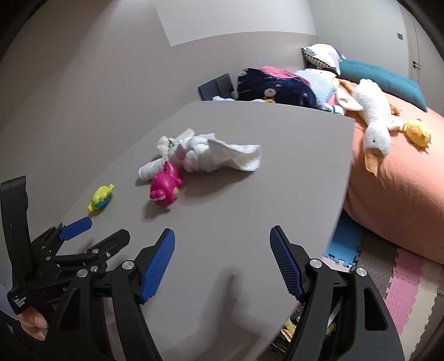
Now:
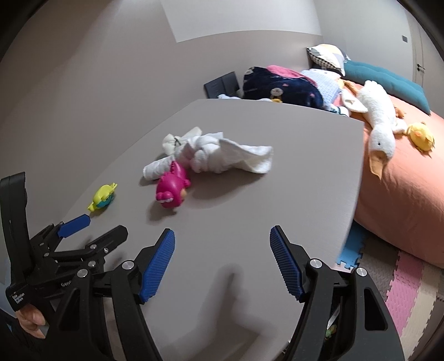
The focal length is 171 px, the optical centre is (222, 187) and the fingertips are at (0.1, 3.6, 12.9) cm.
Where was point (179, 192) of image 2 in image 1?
[171, 190]
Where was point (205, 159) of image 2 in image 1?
[196, 159]
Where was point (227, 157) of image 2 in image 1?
[216, 156]
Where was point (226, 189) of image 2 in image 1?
[217, 187]
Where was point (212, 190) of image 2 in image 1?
[203, 188]
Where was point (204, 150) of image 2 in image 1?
[195, 150]
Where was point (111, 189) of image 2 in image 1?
[109, 190]
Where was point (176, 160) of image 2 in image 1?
[169, 160]
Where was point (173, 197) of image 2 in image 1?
[165, 195]
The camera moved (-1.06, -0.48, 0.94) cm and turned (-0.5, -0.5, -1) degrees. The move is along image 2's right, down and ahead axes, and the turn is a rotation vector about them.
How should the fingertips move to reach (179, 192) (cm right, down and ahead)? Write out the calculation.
Match in image 1: (171, 190)
Lens distortion: small
With the camera's turn undone = (171, 190) rotated by (0.5, 0.5, 1) degrees = (173, 188)
Disparity in x = 173 - 179 = -6 px, too small to triangulate
Depth by eye: about 19.7 cm
Right of the camera = (x - centre x) * depth / focal length = (179 - 222) * 19.7 / 171 = -5.0 cm
Down from the camera = (y - centre y) * depth / focal length = (192 - 187) * 19.7 / 171 = 0.6 cm
From the fingertips = (right, down, depth) - fingertips = (-5.0, 0.6, 19.7) - (0.1, 3.6, 12.9) = (-5.1, -3.0, 6.8) cm
Would closing now pinch that exact spot? no
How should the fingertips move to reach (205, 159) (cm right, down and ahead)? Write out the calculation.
Match in image 1: (196, 159)
Lens distortion: small
With the camera's turn undone = (196, 159) rotated by (0.5, 0.5, 1) degrees = (198, 157)
Disparity in x = 198 - 205 = -7 px, too small to triangulate
Depth by eye: about 20.8 cm
Right of the camera = (x - centre x) * depth / focal length = (205 - 222) * 20.8 / 171 = -2.1 cm
Down from the camera = (y - centre y) * depth / focal length = (159 - 187) * 20.8 / 171 = -3.4 cm
From the fingertips = (right, down, depth) - fingertips = (-2.1, -3.4, 20.8) - (0.1, 3.6, 12.9) = (-2.2, -7.0, 7.9) cm
Would closing now pinch that exact spot? no
